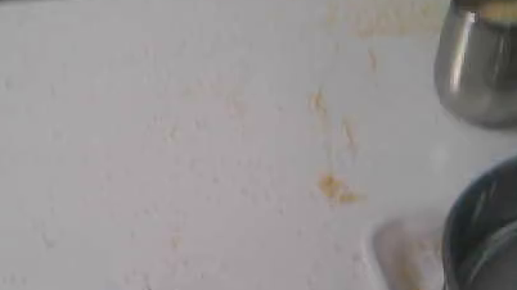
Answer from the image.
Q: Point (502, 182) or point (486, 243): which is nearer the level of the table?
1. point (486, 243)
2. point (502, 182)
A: 1. point (486, 243)
